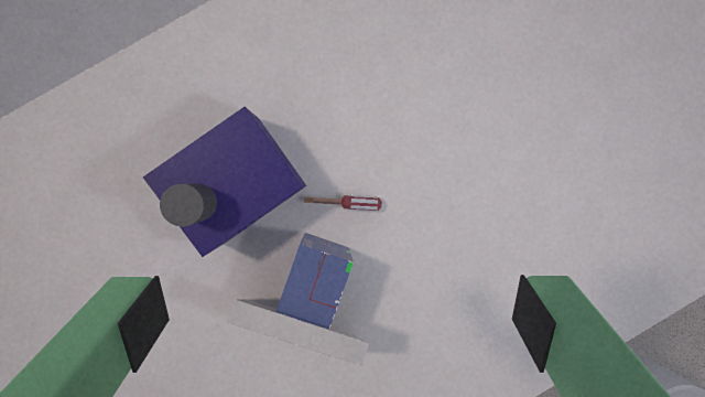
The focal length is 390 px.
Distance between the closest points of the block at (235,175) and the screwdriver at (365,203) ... 8 mm
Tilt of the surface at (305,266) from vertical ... 90°
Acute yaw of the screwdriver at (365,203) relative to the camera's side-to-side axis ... 4°
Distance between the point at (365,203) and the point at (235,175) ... 139 mm
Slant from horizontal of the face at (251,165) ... 0°
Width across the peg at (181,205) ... 34 mm
